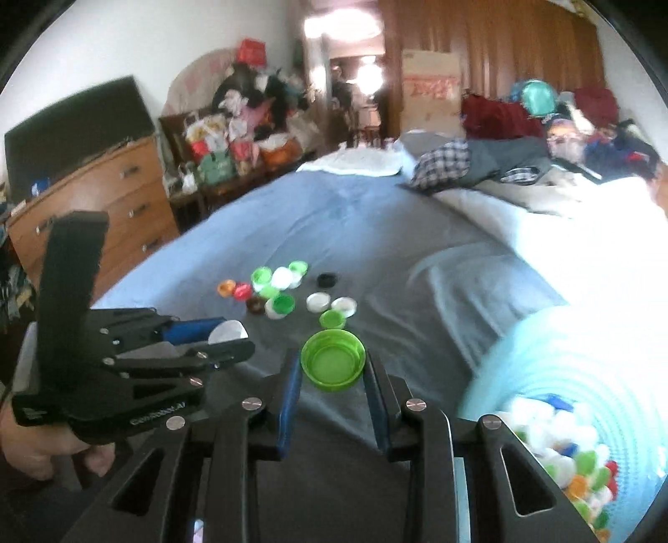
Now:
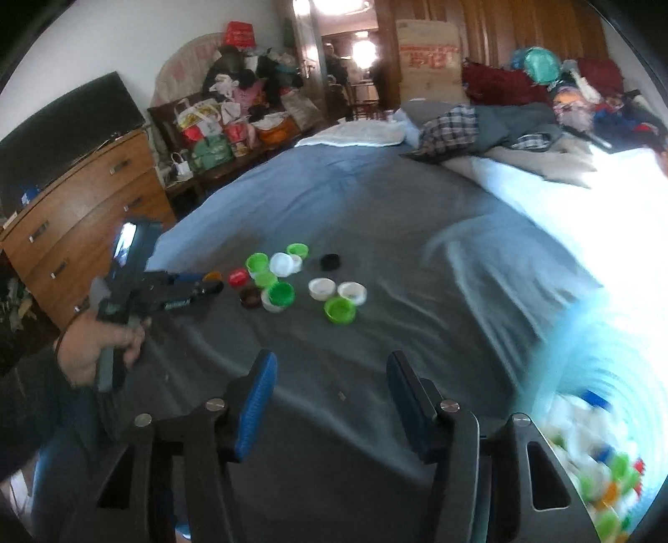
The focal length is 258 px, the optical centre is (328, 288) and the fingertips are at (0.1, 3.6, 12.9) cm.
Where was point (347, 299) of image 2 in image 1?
[340, 312]
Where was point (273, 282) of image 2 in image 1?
[275, 294]
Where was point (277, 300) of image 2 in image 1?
[279, 309]
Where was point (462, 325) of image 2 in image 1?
[438, 338]
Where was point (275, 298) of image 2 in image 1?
[277, 307]
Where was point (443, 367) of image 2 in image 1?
[419, 371]
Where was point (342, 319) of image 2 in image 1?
[334, 328]
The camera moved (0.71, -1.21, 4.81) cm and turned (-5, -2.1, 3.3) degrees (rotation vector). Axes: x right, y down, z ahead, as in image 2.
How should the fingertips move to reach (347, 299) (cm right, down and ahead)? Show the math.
In image 1: (340, 312)
Lens distortion: small
Without the rotation = (340, 312) rotated by (5, 2.1, -3.3) degrees = (350, 288)
Disparity in y = 288 - 299 = -11 px
Pixels from centre = 288 - 288 = 0 px
Depth = (focal length × move down - pixels from centre × move ahead) / disparity = (258 × (-1.21) - 0 × 4.81) / (-11) = (-312.18 - 0) / (-11) = -312.18 / (-11) = 28.4 cm
Right of the camera = (x - centre x) × depth / focal length = (347 - 328) × 28.4 / 258 = 2.1 cm
Down from the camera = (y - centre y) × depth / focal length = (299 - 288) × 28.4 / 258 = 1.2 cm
From the fingertips = (right, down, depth) - fingertips = (2.1, 1.2, 28.4) - (0.1, 3.6, 12.9) = (2.0, -2.4, 15.5) cm
Is that point where the fingertips would close? no
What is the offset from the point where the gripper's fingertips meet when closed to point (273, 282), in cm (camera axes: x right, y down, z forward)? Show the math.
In image 1: (275, 294)
Lens distortion: small
Without the rotation = (275, 294) rotated by (5, 2.1, -3.3) degrees = (285, 274)
Disparity in x = 285 - 273 = 12 px
Pixels from centre = 285 - 328 = -43 px
Depth = (focal length × move right - pixels from centre × move ahead) / disparity = (258 × 0.71 - (-43) × 4.81) / 12 = (183.18 - (-206.83)) / 12 = 390.01 / 12 = 32.5 cm
Right of the camera ≈ -7.1 cm
Down from the camera ≈ -0.8 cm
From the fingertips = (right, down, depth) - fingertips = (-7.1, -0.8, 32.5) - (0.1, 3.6, 12.9) = (-7.2, -4.4, 19.6) cm
Is that point where the fingertips would close? no
